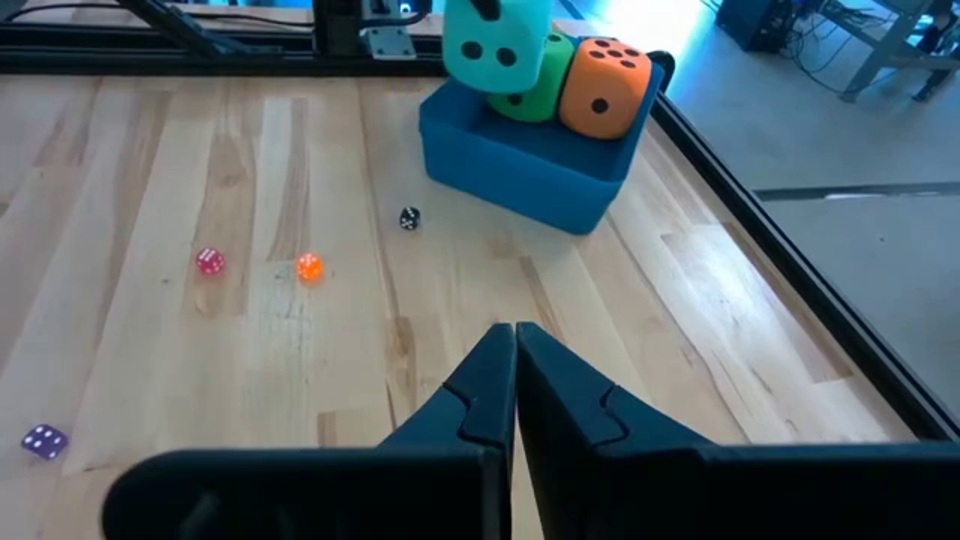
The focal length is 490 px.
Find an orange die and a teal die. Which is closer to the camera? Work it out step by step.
Orange die: pixel (608, 80), depth ≈ 48.7 cm
Teal die: pixel (495, 29), depth ≈ 37.0 cm
Depths: 37.0 < 48.7
Closer to the camera: teal die
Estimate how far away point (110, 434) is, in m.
0.272
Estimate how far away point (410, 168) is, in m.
0.468
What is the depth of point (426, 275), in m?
0.382
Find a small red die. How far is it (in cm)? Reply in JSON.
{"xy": [212, 261], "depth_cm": 35.3}
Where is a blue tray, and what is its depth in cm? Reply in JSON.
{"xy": [545, 171], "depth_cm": 39.3}
